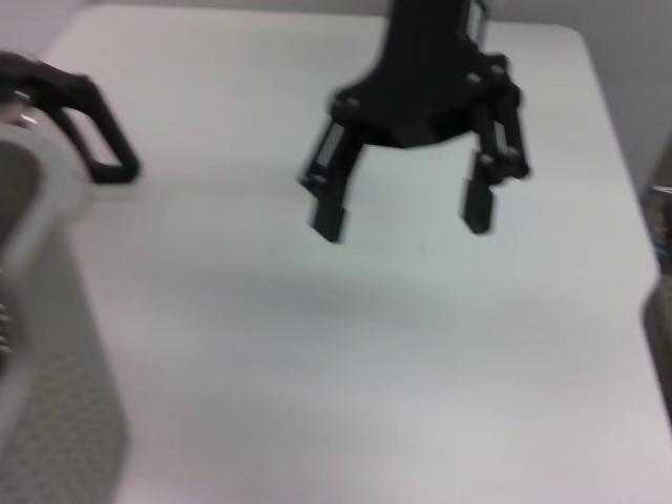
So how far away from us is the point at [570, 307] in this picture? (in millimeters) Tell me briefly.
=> Close to 451 millimetres.
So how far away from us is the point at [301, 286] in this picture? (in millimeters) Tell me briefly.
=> Close to 463 millimetres.
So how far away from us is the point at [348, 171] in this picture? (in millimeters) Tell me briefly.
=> Close to 352 millimetres.
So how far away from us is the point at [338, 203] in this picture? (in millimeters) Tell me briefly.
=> Close to 355 millimetres.
